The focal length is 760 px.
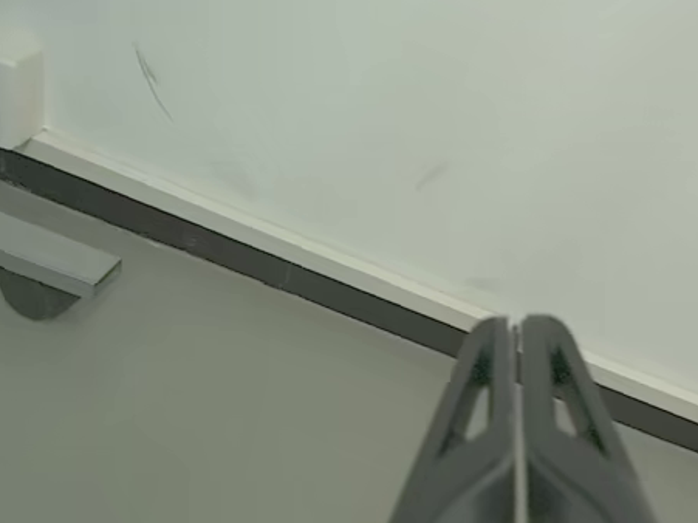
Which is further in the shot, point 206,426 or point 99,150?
point 99,150

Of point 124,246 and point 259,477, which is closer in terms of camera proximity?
point 259,477

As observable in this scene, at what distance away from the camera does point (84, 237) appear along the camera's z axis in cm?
80.4

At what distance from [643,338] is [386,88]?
34.2 cm

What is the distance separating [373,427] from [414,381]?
0.246 ft

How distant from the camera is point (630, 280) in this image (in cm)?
67.5

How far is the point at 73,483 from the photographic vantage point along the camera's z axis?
61.1 centimetres

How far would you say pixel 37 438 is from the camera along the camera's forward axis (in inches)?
25.08

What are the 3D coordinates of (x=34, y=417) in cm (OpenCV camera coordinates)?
(-24.4, 12.4, 65.0)

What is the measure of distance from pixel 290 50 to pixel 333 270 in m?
0.22

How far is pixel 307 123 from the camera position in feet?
2.30

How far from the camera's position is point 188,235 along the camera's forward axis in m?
0.81

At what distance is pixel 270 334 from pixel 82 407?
0.18 metres

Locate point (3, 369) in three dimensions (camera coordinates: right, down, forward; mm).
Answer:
(-278, 89, 678)

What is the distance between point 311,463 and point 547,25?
0.41 meters

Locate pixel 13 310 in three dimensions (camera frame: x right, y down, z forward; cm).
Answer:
(-28.9, 4.3, 72.5)

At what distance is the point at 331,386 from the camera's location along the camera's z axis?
73.7 cm

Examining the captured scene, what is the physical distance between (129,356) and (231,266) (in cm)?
14.9

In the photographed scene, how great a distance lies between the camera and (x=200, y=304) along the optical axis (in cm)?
78.1

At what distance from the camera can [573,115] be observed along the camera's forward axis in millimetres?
610
